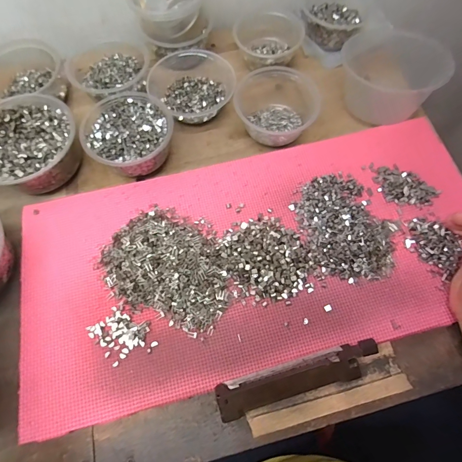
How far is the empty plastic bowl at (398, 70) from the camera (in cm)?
48.2
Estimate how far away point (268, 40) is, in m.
0.494
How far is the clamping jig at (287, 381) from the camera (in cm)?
33.1
